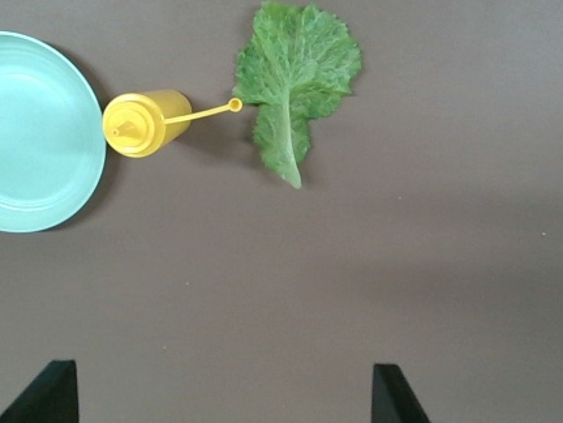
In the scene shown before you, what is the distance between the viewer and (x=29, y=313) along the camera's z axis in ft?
1.84

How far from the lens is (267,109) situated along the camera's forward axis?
482 mm

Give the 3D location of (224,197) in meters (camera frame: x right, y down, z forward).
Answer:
(-0.059, -0.015, 0.525)

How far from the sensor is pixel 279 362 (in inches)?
22.62

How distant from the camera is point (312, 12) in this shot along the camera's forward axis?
0.47 m

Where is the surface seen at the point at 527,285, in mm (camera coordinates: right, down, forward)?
(262, 78, 550)

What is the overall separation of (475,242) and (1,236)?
1.664 ft

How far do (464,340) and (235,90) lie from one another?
366 mm

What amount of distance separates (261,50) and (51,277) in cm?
33.4

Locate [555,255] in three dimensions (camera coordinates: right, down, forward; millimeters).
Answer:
(288, 45, 541)

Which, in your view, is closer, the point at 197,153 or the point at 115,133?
the point at 115,133

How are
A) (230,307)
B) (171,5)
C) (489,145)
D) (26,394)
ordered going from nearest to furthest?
(26,394) < (171,5) < (489,145) < (230,307)

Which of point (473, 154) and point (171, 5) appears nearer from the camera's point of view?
point (171, 5)

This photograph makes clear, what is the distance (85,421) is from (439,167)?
0.50 m

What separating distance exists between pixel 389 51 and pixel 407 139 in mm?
88

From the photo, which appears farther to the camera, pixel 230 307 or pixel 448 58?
pixel 230 307

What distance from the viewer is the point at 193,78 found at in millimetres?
493

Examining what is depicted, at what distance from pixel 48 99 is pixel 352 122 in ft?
1.00

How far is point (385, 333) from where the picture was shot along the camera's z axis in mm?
565

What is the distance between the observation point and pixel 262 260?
1.782 feet

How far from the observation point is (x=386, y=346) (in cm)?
56.9

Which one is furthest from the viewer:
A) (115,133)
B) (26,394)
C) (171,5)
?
(171,5)

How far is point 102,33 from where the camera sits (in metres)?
0.48
